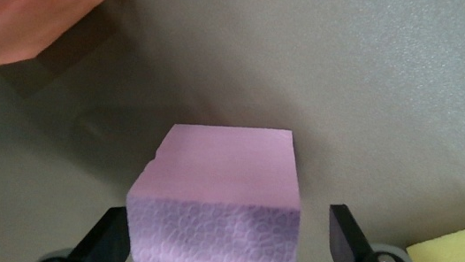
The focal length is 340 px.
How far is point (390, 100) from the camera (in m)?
0.16
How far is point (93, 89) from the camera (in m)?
0.17
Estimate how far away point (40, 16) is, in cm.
12.1
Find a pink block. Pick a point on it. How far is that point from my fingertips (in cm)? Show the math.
Where the fingertips would meet: at (229, 210), depth ≈ 16.4 cm
Pink block: at (213, 204), depth ≈ 11.3 cm
Ahead = object depth - fingertip depth = 11.3 - 16.4 = -5.1 cm
Right of the fingertips ≈ -0.2 cm
Down from the fingertips ≈ -2.1 cm
Total distance = √(ahead² + right² + down²) = √((-5.1)² + (-0.2)² + (-2.1)²) = 5.5 cm
